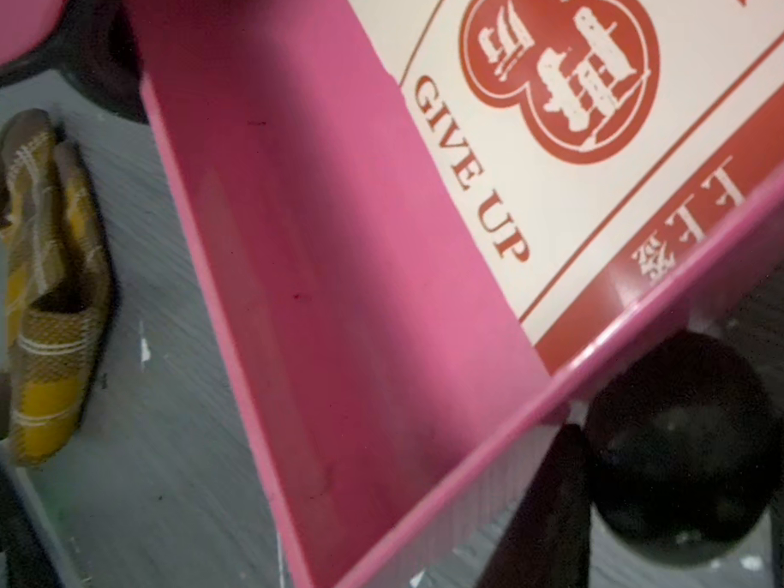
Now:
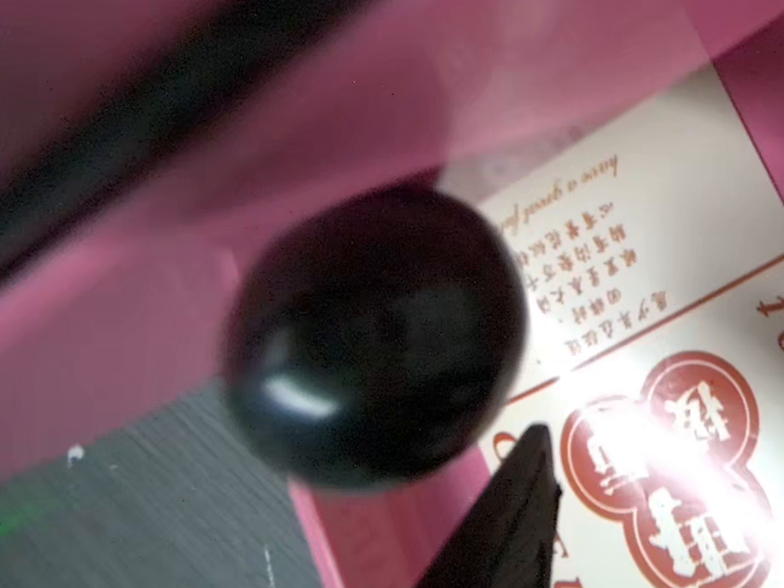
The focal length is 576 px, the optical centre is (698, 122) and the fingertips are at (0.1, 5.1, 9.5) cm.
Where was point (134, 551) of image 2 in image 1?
[180, 424]
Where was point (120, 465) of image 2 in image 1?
[170, 352]
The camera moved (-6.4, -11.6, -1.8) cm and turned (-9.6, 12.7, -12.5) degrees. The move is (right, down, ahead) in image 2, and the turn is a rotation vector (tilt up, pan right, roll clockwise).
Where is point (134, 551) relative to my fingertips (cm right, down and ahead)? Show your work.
Match in image 1: (180, 424)
Lens distortion: small
Without the rotation = (180, 424) rotated by (9.6, -12.7, 12.5) degrees = (-125, 221)
Disparity in y = 221 − 551 = -330 px
Pixels from centre = 221 − 122 = 99 px
Depth = (focal length × move down − pixels from centre × move ahead) ÷ disparity = (576 × (-11.6) − 99 × (-1.8)) ÷ (-330) = (-6681.6 − (-178.2)) ÷ (-330) = -6503.4 ÷ (-330) = 19.7 cm
Right of the camera ≈ -19.3 cm
Down from the camera ≈ 13.7 cm
Offset = (right, down, depth) − fingertips = (-19.3, 13.7, 19.7) − (0.1, 5.1, 9.5) = (-19.4, 8.6, 10.2) cm
If I closed now, would that point be between the fingertips? no
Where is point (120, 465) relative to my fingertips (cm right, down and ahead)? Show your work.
Match in image 1: (170, 352)
Lens distortion: small
Without the rotation = (170, 352) rotated by (9.6, -12.7, 12.5) degrees = (-138, 134)
Disparity in y = 134 − 465 = -331 px
Pixels from centre = 134 − 122 = 12 px
Depth = (focal length × move down − pixels from centre × move ahead) ÷ disparity = (576 × (-11.6) − 12 × (-1.8)) ÷ (-331) = (-6681.6 − (-21.6)) ÷ (-331) = -6660 ÷ (-331) = 20.1 cm
Right of the camera ≈ -20.2 cm
Down from the camera ≈ 11.2 cm
Offset = (right, down, depth) − fingertips = (-20.2, 11.2, 20.1) − (0.1, 5.1, 9.5) = (-20.3, 6.1, 10.6) cm
If I closed now, would that point be between the fingertips? no
